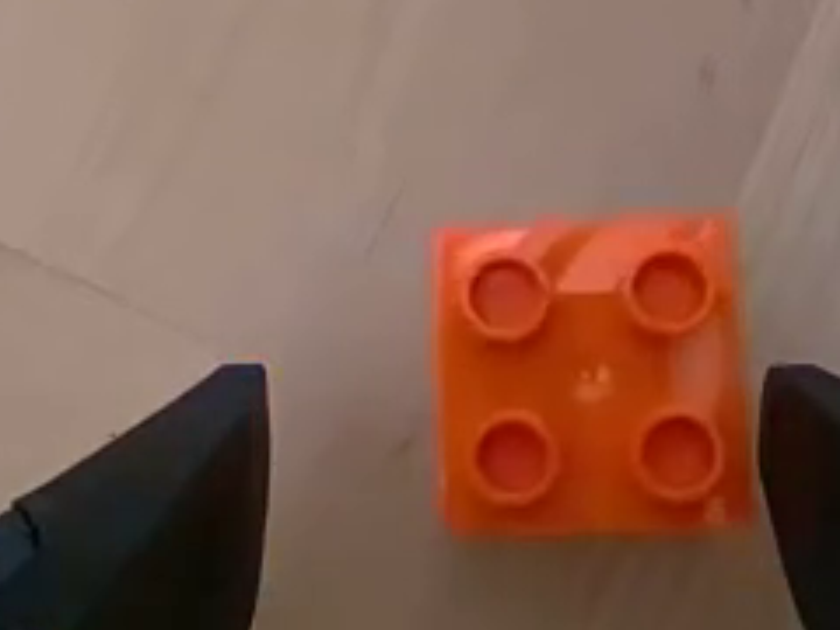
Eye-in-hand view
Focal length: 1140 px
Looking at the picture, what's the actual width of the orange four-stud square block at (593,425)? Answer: About 3.0 cm, judging by the image.
